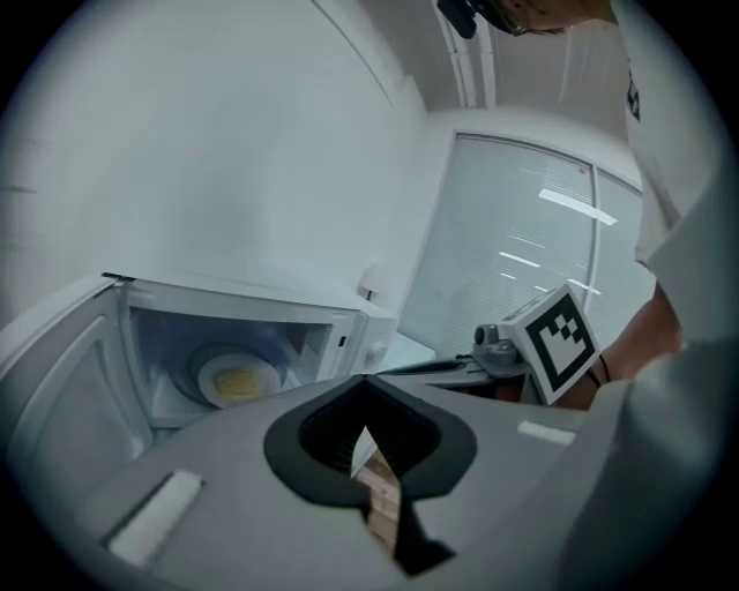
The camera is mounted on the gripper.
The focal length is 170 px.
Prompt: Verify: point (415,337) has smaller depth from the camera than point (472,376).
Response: nope

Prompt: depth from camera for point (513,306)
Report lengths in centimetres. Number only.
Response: 80.8

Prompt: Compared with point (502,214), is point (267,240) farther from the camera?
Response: nope

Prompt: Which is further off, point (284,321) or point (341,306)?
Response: point (341,306)

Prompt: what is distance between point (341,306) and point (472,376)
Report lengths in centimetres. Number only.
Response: 21.7

